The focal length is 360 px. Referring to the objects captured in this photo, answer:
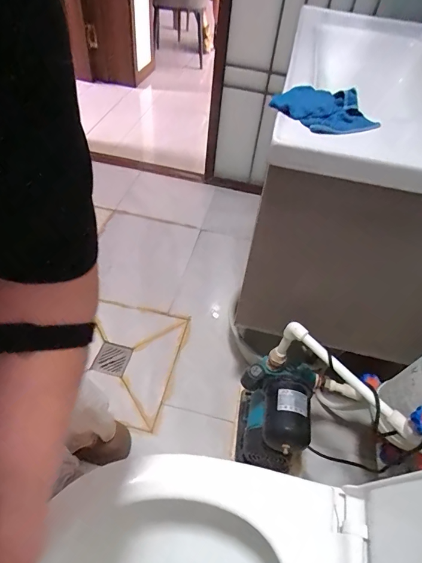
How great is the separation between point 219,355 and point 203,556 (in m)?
0.590

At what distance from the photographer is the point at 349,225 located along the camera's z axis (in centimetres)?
70.4

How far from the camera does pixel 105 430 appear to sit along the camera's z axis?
35.31 inches

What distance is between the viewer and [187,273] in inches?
61.68

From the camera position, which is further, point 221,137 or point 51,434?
point 221,137

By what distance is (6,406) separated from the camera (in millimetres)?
296

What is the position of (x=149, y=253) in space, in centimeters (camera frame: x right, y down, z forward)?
(-27.9, -12.7, 165.2)

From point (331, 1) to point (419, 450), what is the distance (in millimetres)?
1322

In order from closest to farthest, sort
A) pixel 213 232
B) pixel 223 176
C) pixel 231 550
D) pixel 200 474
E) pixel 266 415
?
pixel 200 474 → pixel 231 550 → pixel 266 415 → pixel 213 232 → pixel 223 176

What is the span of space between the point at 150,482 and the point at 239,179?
1.400m

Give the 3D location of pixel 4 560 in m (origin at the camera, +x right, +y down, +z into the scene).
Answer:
(-0.172, 0.231, 0.299)

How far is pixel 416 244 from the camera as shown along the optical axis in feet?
2.222

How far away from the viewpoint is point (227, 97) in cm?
158.0

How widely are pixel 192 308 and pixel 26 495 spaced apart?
47.00 inches

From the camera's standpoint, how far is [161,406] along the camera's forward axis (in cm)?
107.1

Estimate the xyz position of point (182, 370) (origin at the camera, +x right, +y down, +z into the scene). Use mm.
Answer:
(-92, 286, 1159)

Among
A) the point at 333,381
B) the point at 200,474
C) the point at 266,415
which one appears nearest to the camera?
the point at 200,474

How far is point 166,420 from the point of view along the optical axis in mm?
1045

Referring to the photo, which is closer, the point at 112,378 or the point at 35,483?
the point at 35,483

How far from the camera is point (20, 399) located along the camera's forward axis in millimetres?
294

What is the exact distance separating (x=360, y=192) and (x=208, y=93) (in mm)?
2336

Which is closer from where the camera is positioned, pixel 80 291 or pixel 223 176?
pixel 80 291

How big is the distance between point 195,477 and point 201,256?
3.531 feet
